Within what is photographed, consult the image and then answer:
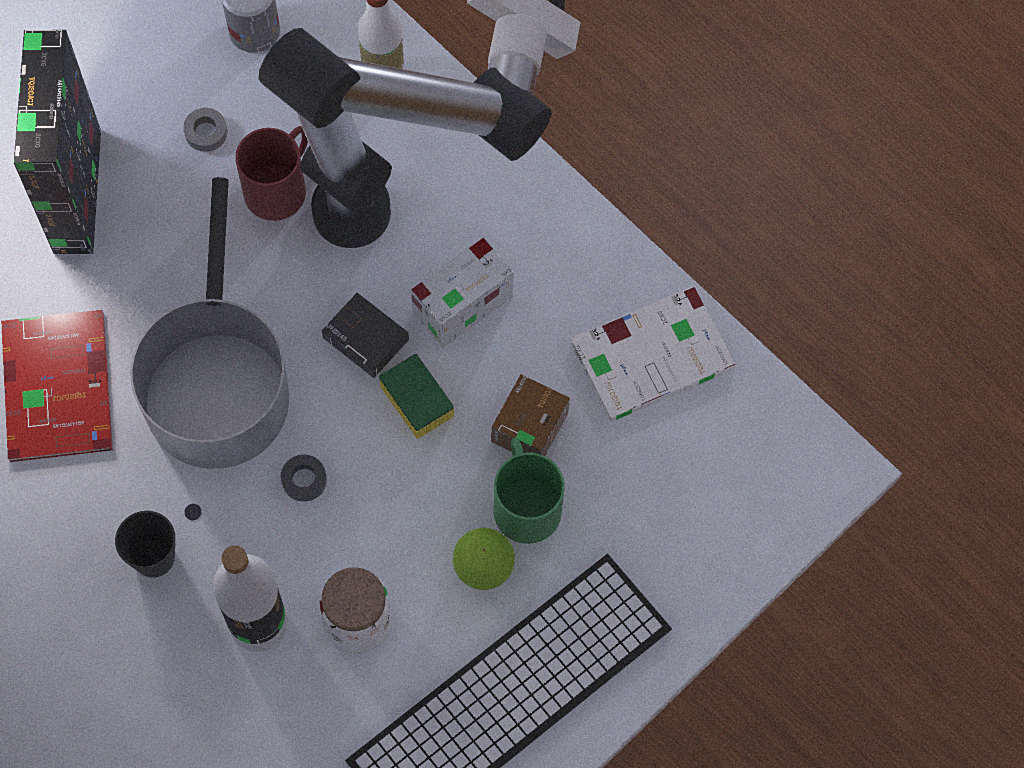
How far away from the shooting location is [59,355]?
2.965 m

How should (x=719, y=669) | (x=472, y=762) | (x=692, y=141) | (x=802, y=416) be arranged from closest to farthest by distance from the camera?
(x=472, y=762) < (x=802, y=416) < (x=719, y=669) < (x=692, y=141)

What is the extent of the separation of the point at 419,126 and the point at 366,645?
0.766 meters

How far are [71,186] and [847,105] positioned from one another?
175.5cm

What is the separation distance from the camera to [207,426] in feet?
9.648

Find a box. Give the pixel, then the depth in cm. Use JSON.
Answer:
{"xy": [365, 335], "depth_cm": 296.4}

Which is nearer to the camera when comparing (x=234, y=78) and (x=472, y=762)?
(x=472, y=762)

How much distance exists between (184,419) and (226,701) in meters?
0.390

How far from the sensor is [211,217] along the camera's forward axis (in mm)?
2910

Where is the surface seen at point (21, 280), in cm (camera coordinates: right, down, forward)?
(-67.5, -14.2, 301.7)

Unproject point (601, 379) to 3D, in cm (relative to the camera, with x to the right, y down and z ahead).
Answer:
(12.1, -0.6, 296.0)

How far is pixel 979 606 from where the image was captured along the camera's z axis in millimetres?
3775

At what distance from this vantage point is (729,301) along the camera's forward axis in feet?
13.030

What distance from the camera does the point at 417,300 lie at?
2.939 metres

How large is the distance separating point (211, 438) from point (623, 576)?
580 mm

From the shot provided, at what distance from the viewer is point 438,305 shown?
2922 mm

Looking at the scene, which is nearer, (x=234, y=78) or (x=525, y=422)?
(x=525, y=422)

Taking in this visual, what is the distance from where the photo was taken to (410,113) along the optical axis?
270.0 cm
